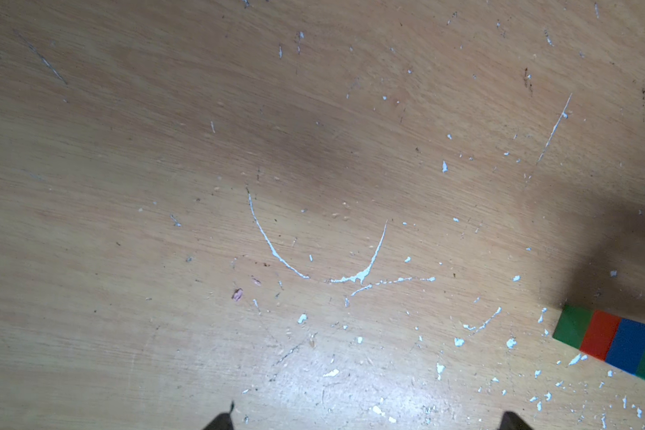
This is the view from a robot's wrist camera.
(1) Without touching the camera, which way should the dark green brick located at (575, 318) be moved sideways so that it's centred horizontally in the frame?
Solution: left
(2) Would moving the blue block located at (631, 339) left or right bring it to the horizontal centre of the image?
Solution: left
